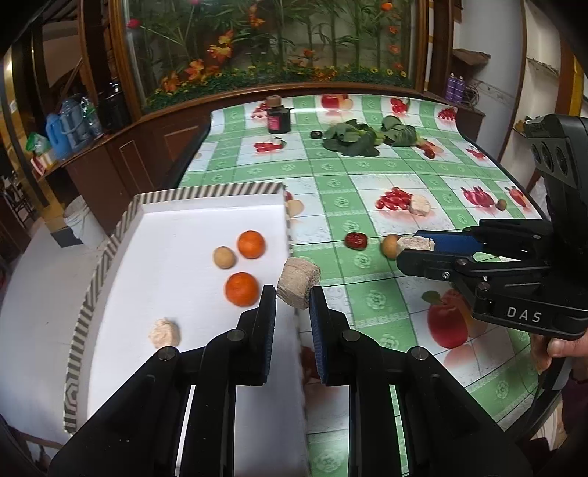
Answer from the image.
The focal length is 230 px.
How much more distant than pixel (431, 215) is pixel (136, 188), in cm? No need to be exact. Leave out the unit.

93

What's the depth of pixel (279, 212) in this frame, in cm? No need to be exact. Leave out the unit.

30

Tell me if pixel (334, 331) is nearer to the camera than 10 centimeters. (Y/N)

Y

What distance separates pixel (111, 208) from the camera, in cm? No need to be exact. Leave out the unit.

120

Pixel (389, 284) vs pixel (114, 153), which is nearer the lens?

pixel (389, 284)

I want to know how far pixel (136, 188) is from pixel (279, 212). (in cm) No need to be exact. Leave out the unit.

140

